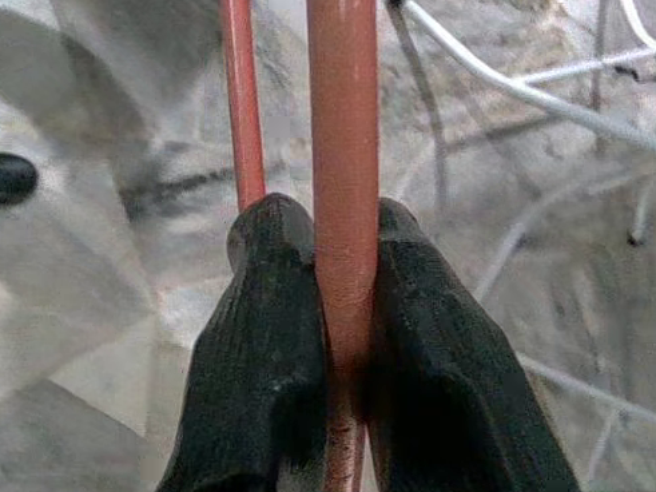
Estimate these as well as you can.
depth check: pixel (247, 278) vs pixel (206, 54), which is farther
pixel (206, 54)
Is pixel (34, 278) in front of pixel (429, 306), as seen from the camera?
no
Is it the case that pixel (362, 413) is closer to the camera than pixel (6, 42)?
yes
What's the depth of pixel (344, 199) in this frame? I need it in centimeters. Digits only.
6.8
